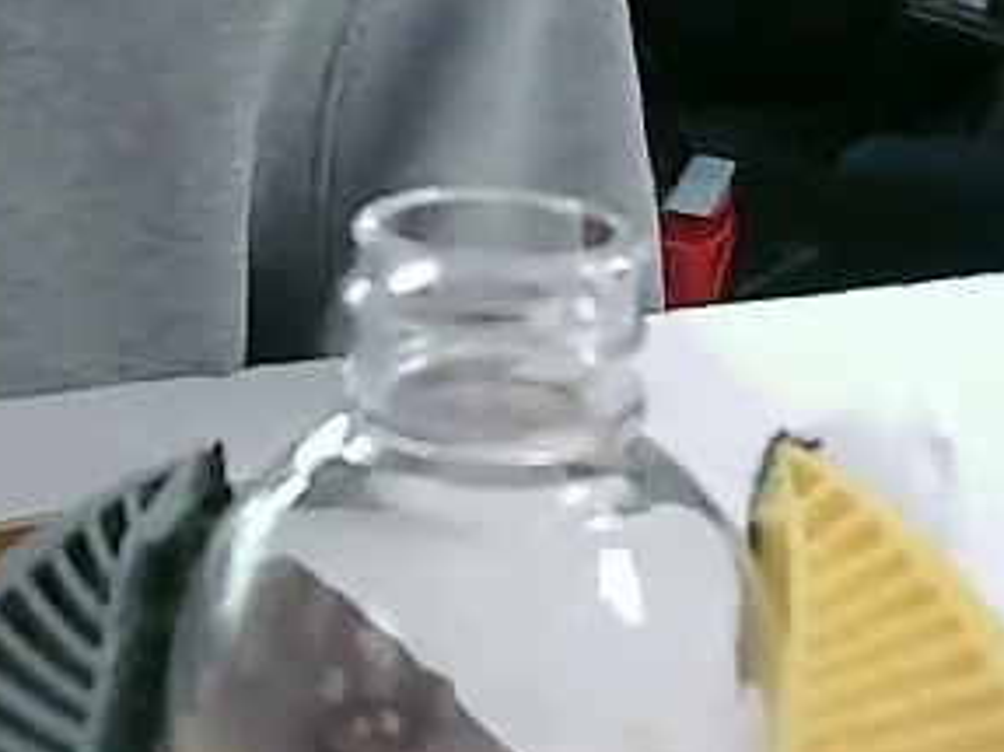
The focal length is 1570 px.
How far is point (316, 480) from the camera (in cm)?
10.6
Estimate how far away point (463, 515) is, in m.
0.10
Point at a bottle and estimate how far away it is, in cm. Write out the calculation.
Position in the image: (474, 662)
Edge pixels: (194, 592), (760, 592)
Apparent span = 760 - 194 = 566 px
Real span: about 3.8 cm
Depth = focal length * real span / apparent span = 1570 * 3.8 / 566 = 10.5 cm
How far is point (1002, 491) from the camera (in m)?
0.53
